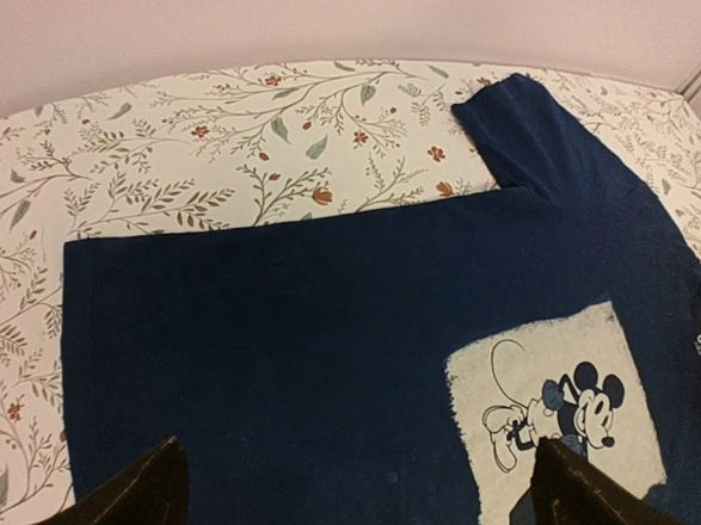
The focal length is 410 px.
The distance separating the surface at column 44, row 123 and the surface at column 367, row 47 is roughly 353 mm.
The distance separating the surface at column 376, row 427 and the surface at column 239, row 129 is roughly 266 mm.
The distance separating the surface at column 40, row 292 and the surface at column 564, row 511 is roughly 338 mm.
